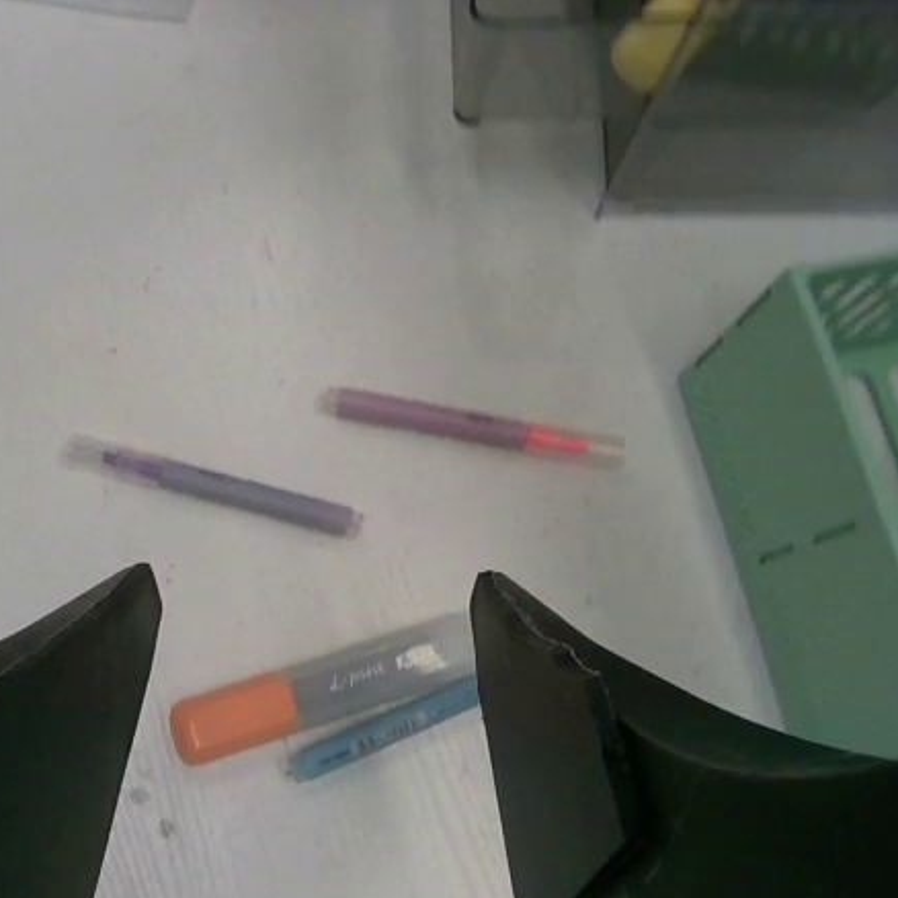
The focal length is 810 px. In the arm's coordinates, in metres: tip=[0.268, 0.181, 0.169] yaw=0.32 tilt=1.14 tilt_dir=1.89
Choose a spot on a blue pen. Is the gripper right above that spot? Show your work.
Blue pen: pixel (390, 726)
Going straight down, the gripper lands at: (328, 651)
Error right in the picture ≈ 0.023 m
Error up in the picture ≈ -0.027 m
Picture right, in the arm's axes = (cos(yaw), sin(yaw)) = (cos(0.32), sin(0.32)) = (0.949, 0.315)
Picture up, in the arm's axes = (-sin(yaw), cos(yaw)) = (-0.315, 0.949)
Move = error right * picture right + error up * picture up = 0.023 * (0.949, 0.315) + (-0.027) * (-0.315, 0.949) = (0.030, -0.018) m
New position = tip + move = (0.268, 0.181) + (0.030, -0.018) = (0.298, 0.163) m
Length of the move = sqrt(0.030^2 + (-0.018)^2) = 0.035 m
Lined up (within 0.02 m)? 0.035 >= 0.02, so no
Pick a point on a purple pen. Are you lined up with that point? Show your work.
Purple pen: pixel (162, 470)
Going straight down, the gripper lands at: (328, 651)
Error right in the picture ≈ -0.067 m
Error up in the picture ≈ 0.069 m
Picture right, in the arm's axes = (cos(yaw), sin(yaw)) = (cos(0.32), sin(0.32)) = (0.949, 0.315)
Picture up, in the arm's axes = (-sin(yaw), cos(yaw)) = (-0.315, 0.949)
Move = error right * picture right + error up * picture up = -0.067 * (0.949, 0.315) + 0.069 * (-0.315, 0.949) = (-0.085, 0.044) m
New position = tip + move = (0.268, 0.181) + (-0.085, 0.044) = (0.183, 0.225) m
Length of the move = sqrt((-0.085)^2 + 0.044^2) = 0.096 m
Lined up (within 0.02 m)? 0.096 >= 0.02, so no
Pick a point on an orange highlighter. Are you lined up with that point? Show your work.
Orange highlighter: pixel (402, 665)
Going straight down, the gripper lands at: (328, 651)
Error right in the picture ≈ 0.028 m
Error up in the picture ≈ -0.005 m
Picture right, in the arm's axes = (cos(yaw), sin(yaw)) = (cos(0.32), sin(0.32)) = (0.949, 0.315)
Picture up, in the arm's axes = (-sin(yaw), cos(yaw)) = (-0.315, 0.949)
Move = error right * picture right + error up * picture up = 0.028 * (0.949, 0.315) + (-0.005) * (-0.315, 0.949) = (0.028, 0.004) m
New position = tip + move = (0.268, 0.181) + (0.028, 0.004) = (0.296, 0.185) m
Length of the move = sqrt(0.028^2 + 0.004^2) = 0.028 m
Lined up (within 0.02 m)? 0.028 >= 0.02, so no
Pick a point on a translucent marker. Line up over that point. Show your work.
Translucent marker: pixel (349, 402)
Going straight down, the gripper lands at: (328, 651)
Error right in the picture ≈ 0.006 m
Error up in the picture ≈ 0.099 m
Picture right, in the arm's axes = (cos(yaw), sin(yaw)) = (cos(0.32), sin(0.32)) = (0.949, 0.315)
Picture up, in the arm's axes = (-sin(yaw), cos(yaw)) = (-0.315, 0.949)
Move = error right * picture right + error up * picture up = 0.006 * (0.949, 0.315) + 0.099 * (-0.315, 0.949) = (-0.025, 0.096) m
New position = tip + move = (0.268, 0.181) + (-0.025, 0.096) = (0.243, 0.277) m
Length of the move = sqrt((-0.025)^2 + 0.096^2) = 0.099 m
Lined up to begin with (within 0.02 m)? 0.099 >= 0.02, so no
